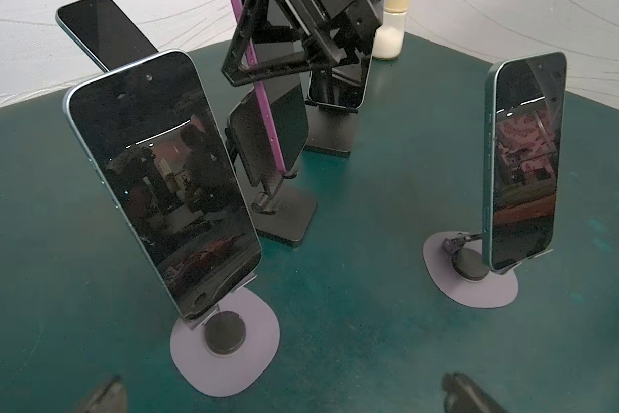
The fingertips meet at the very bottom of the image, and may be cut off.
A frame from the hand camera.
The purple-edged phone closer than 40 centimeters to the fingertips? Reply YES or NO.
YES
